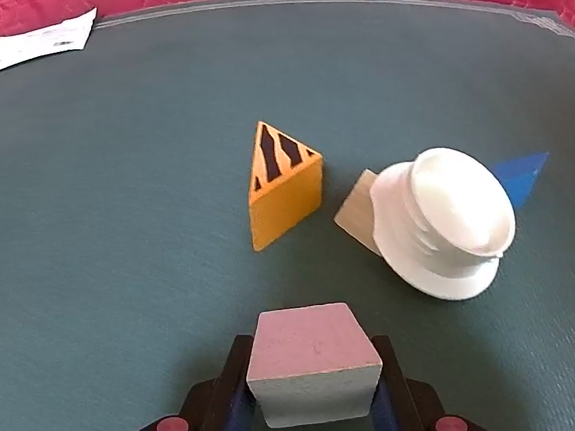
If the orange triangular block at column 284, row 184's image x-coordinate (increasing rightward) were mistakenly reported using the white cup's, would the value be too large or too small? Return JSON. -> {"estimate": "too large"}
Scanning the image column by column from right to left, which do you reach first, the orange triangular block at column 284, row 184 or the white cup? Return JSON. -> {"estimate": "the white cup"}
